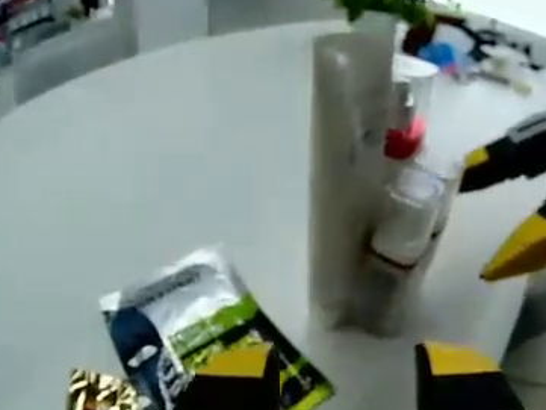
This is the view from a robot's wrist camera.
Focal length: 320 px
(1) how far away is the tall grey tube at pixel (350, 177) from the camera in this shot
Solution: ~12.9cm
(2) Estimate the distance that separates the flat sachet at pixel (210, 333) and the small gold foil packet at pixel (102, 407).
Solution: ~10.3cm
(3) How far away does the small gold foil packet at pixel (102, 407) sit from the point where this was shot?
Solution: ~16.8cm
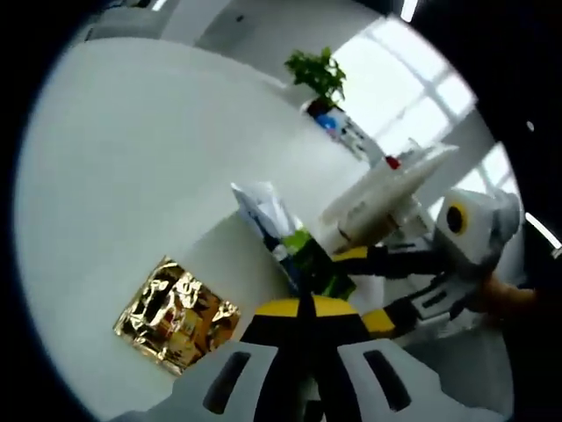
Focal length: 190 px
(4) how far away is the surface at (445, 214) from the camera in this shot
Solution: ~13.1cm
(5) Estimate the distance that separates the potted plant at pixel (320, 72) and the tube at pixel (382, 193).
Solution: ~90.6cm
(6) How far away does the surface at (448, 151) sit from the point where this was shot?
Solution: ~12.8cm
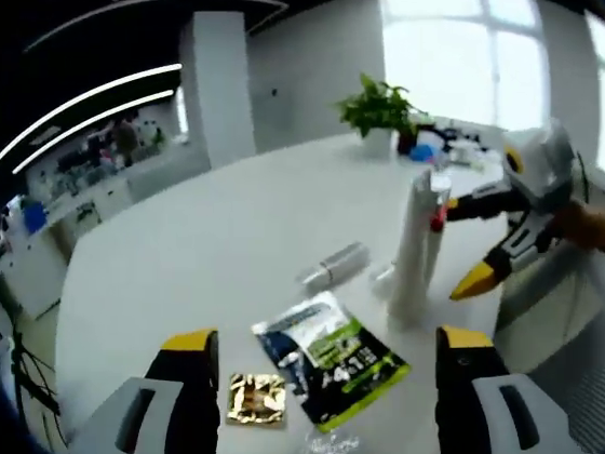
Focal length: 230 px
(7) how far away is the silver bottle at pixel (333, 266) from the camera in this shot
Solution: ~32.0cm
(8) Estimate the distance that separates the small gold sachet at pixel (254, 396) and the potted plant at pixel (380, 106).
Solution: ~105.6cm
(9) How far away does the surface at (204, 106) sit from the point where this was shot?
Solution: ~214.2cm
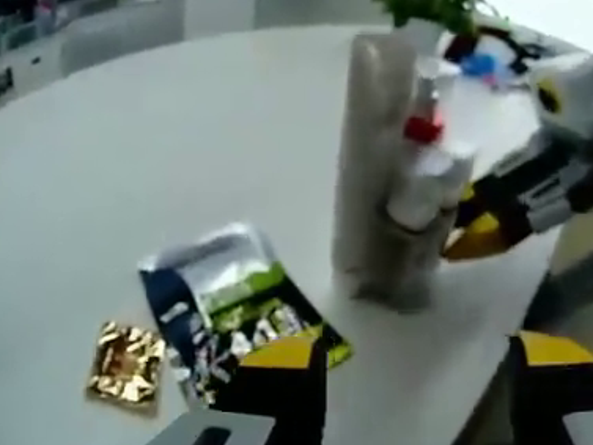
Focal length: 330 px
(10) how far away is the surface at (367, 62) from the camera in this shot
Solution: ~13.6cm
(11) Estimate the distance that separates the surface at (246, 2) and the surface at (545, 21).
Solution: ~237.3cm
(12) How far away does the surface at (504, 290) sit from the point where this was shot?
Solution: ~24.4cm
